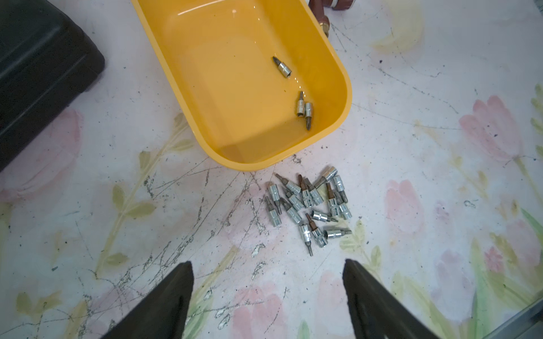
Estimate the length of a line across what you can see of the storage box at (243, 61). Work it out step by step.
Physical size ≈ 16.2 cm
Endpoints: (175, 95), (318, 26)
Apparent size = √((318 − 175)² + (95 − 26)²) = 159 px
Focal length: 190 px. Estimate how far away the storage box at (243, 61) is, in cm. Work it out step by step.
Distance = focal length × physical size / apparent size = 190 × 16.2 / 159 = 19.4 cm
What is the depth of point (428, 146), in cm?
27.4
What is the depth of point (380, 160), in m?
0.259
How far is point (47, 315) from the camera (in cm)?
17.8
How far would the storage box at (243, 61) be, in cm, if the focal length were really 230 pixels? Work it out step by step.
Distance = focal length × physical size / apparent size = 230 × 16.2 / 159 = 23.4 cm
